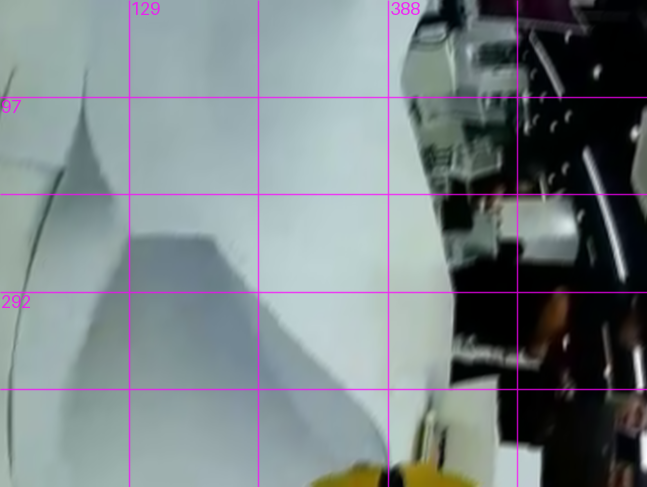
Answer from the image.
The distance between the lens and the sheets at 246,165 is 24.2 centimetres.
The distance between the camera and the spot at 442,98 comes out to 270.5 centimetres.
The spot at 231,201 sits 22.6 centimetres from the camera.
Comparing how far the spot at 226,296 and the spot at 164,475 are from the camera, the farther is the spot at 226,296.
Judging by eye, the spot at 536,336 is 123.5 centimetres from the camera.
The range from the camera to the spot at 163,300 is 17.2 centimetres.
